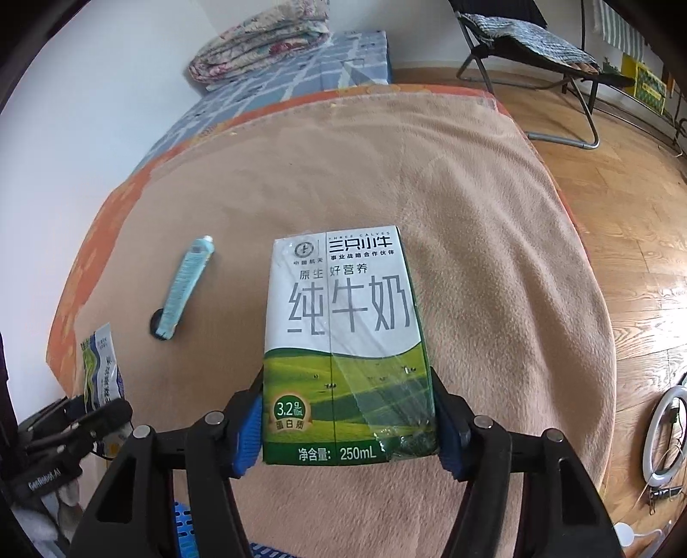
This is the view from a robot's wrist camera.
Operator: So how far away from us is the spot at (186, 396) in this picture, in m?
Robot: Roughly 0.183 m.
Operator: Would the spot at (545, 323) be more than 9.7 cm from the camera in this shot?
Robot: Yes.
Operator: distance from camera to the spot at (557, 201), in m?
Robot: Roughly 0.180 m.
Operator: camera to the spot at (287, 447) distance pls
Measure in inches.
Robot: Roughly 3.2 in.
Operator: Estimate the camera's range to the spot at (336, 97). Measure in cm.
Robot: Roughly 37.5 cm.
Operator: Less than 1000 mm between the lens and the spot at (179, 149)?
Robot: Yes.
